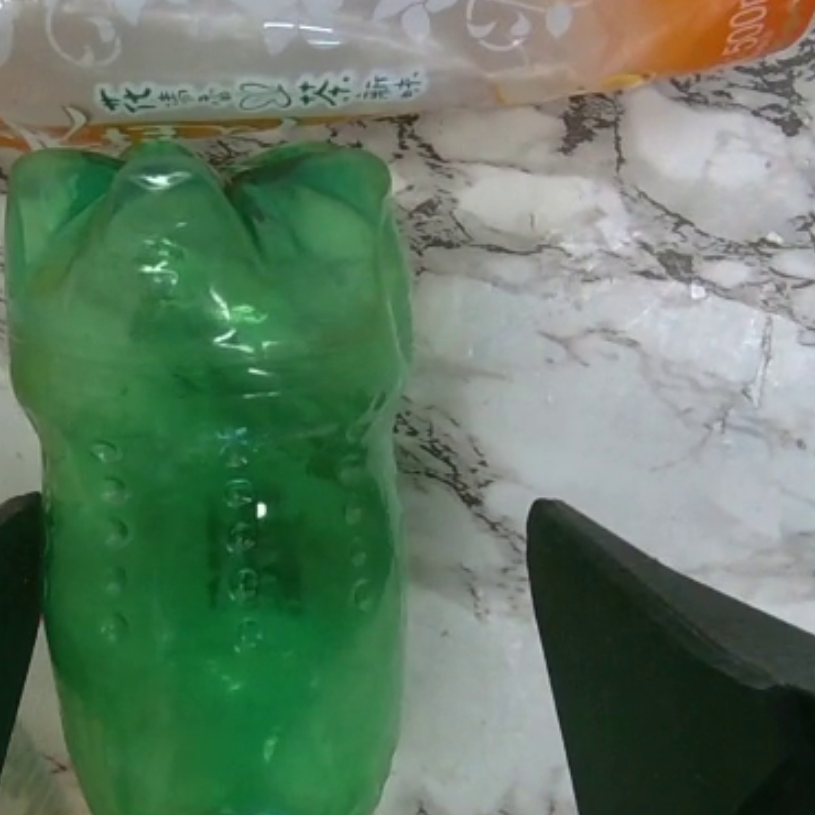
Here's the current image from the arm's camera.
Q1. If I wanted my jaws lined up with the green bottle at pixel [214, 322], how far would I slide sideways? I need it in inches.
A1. left: 0.3

